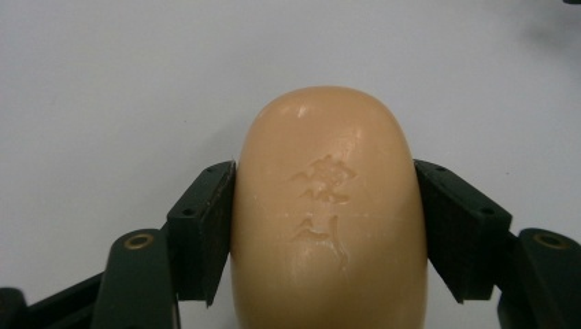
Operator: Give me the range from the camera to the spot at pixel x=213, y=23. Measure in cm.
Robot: 19.4 centimeters or so.
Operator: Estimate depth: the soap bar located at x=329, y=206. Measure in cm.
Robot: That's 7.1 centimeters.
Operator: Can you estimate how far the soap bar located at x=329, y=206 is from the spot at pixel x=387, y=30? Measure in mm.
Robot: Roughly 161 millimeters in a straight line.
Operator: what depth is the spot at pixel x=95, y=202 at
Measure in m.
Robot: 0.148 meters.
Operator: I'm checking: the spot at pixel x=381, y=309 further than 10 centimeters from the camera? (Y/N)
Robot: N
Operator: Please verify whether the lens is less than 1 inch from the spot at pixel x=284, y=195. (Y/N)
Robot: N
